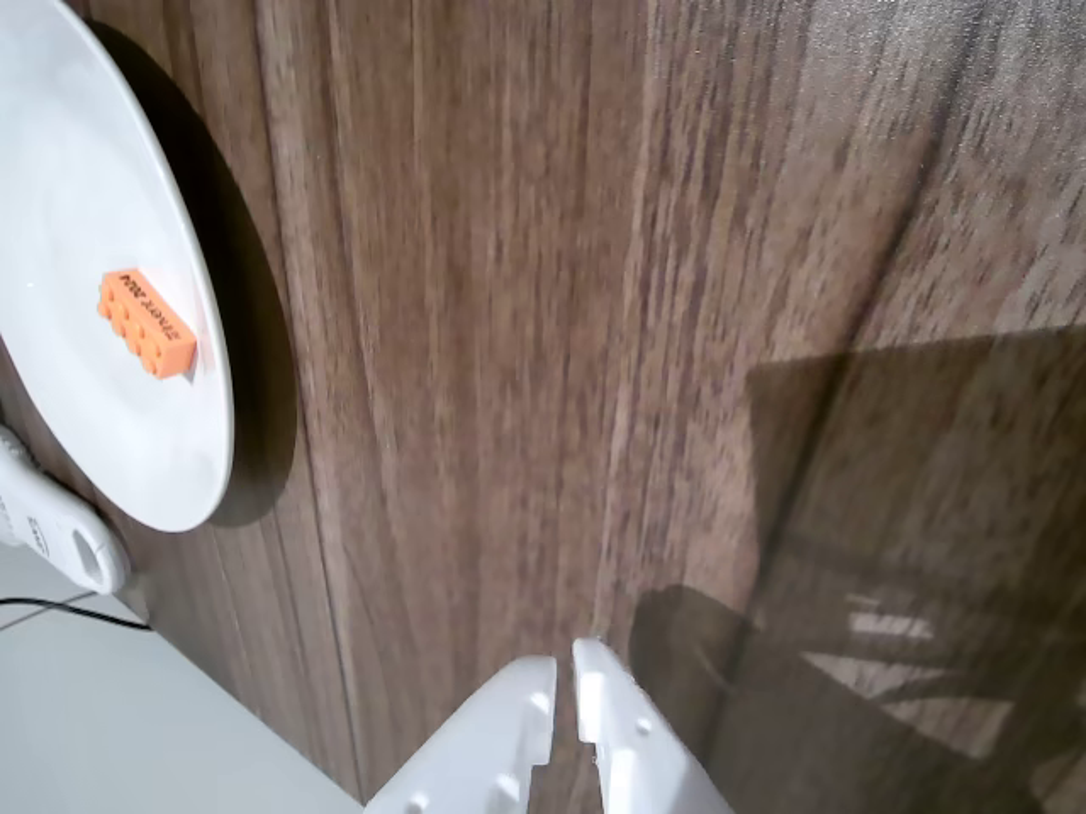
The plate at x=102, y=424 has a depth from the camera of 27.6 cm.
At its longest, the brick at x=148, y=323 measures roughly 4.2 cm.
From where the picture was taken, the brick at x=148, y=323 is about 20.2 cm away.
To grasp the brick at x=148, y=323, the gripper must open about 1.8 cm.
